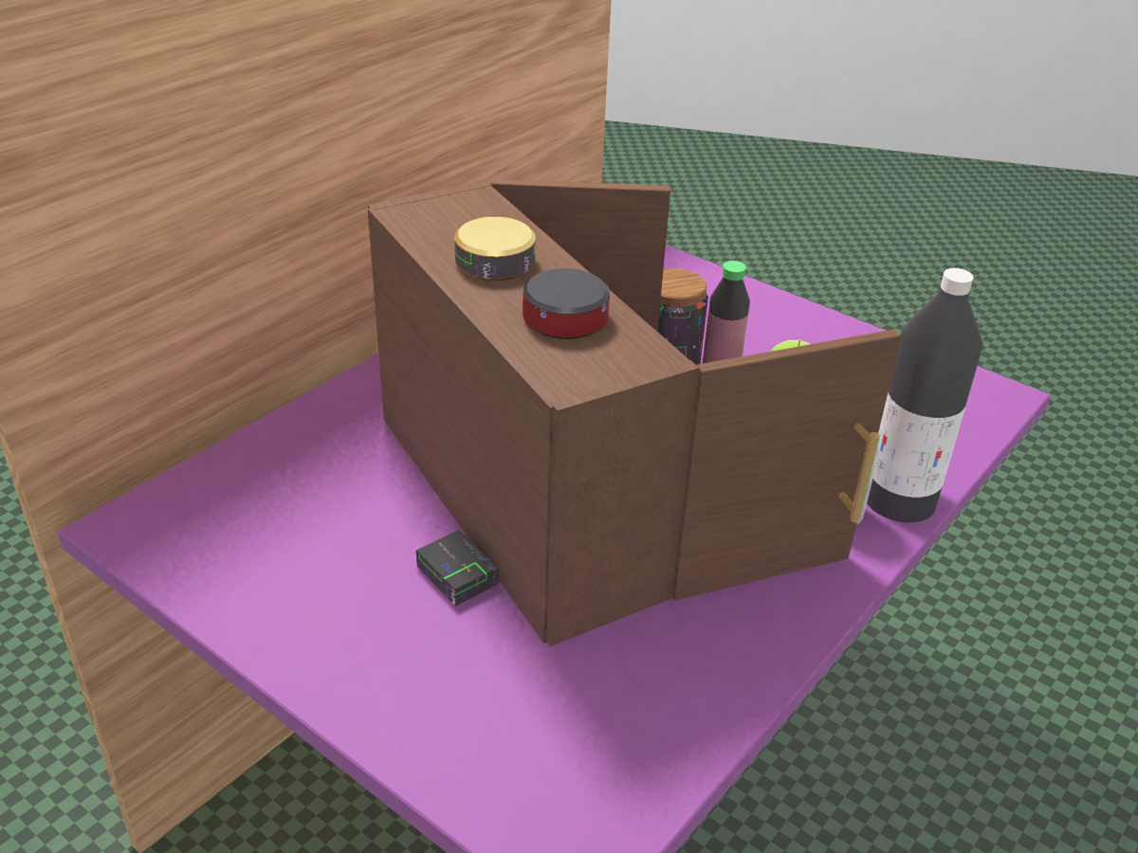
1. Measure how far the surface at (288, 441) and the surface at (737, 736) are from each other. Give it in m. Round it.
0.7
2. Measure how far the box @ (457, 567) and the can @ (565, 303) are from each other. Give it in m. Round it.
0.3
3. Measure how far the bottle @ (926, 403) and the surface at (364, 288) are from each other. Give it in m. Round it.
0.8
4. Measure how far the surface at (904, 374) and the surface at (443, 274) are from each other. Give it in m. Round it.
0.5
